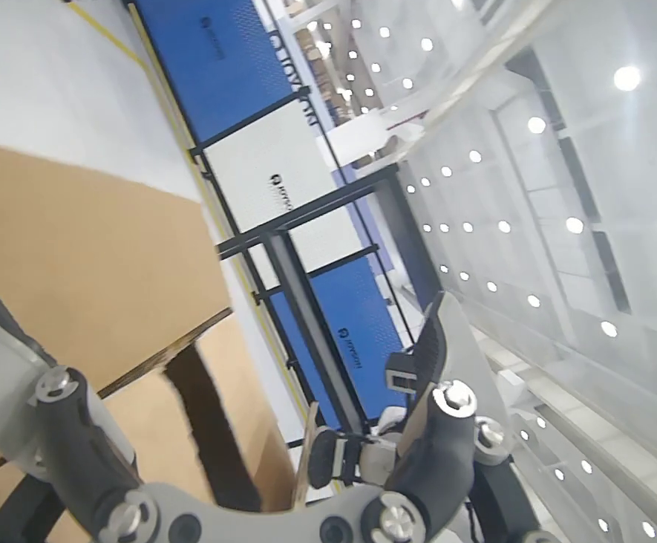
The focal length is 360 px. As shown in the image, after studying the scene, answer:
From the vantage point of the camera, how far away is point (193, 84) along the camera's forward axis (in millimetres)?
2941

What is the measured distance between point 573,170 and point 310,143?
360.2cm

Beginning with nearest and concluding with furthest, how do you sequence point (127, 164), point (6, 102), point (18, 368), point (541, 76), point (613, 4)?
point (18, 368)
point (6, 102)
point (127, 164)
point (613, 4)
point (541, 76)

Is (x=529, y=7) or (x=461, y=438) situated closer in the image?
(x=461, y=438)

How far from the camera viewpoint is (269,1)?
2.92 metres

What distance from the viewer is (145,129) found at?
2271mm

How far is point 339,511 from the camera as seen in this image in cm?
6.3

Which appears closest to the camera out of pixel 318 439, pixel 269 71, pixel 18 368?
pixel 18 368

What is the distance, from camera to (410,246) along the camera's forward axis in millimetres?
918

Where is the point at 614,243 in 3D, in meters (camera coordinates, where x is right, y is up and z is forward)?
(3.368, 0.332, 4.679)

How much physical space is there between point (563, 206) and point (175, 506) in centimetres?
595.9

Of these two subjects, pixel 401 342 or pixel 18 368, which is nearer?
pixel 18 368

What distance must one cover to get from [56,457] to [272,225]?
0.83 metres

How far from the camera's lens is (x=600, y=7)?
372.2cm

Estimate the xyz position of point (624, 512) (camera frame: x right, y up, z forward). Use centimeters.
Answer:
(398.7, -320.8, 498.6)

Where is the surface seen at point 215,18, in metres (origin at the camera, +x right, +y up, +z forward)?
(-0.935, 2.143, 2.881)

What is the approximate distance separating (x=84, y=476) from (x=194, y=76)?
3.53 meters

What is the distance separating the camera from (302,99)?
2.95 m

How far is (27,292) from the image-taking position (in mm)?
121

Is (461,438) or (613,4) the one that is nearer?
(461,438)

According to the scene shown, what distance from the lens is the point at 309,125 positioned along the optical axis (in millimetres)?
2979

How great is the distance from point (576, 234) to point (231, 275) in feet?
15.09

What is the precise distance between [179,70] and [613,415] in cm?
697.7
